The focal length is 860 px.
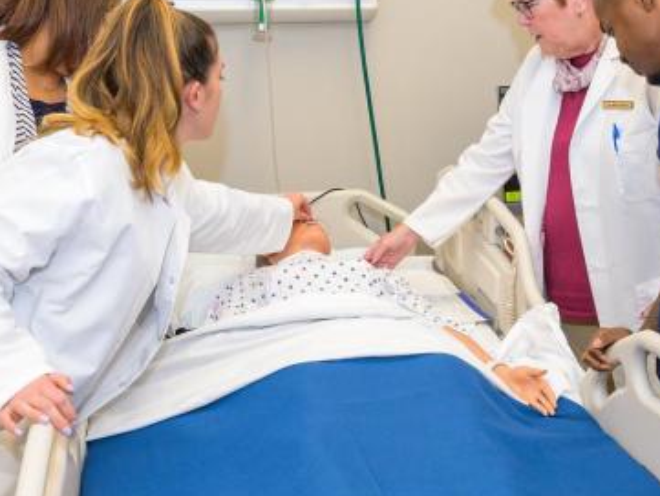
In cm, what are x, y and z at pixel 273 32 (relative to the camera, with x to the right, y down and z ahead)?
(-18, -67, 267)

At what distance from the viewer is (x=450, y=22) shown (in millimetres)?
2756

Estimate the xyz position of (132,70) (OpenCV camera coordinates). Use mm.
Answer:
(-345, -310, 1493)

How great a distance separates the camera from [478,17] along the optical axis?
2.77 metres

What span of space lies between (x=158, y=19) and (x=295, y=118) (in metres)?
1.26

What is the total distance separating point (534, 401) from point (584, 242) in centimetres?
53

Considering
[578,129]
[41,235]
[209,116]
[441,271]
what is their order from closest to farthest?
[41,235]
[209,116]
[578,129]
[441,271]

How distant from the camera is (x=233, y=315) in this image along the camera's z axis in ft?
6.51

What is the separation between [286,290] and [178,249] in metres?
0.42

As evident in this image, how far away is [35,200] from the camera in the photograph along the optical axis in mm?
1380

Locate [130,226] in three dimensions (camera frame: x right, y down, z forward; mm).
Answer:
(-346, -39, 1500)

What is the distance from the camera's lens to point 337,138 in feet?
9.17

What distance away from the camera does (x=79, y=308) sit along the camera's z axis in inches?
58.7

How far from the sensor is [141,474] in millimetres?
1491

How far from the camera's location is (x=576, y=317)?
85.6 inches

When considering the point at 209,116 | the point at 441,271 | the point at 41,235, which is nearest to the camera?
the point at 41,235

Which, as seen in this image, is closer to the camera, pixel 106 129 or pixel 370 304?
pixel 106 129

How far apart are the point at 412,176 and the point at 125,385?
1.46 m

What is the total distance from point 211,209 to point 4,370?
886 millimetres

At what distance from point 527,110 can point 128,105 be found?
3.46ft

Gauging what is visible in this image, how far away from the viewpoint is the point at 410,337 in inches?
67.5

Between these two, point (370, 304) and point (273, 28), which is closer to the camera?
point (370, 304)

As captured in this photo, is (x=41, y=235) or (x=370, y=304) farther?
(x=370, y=304)
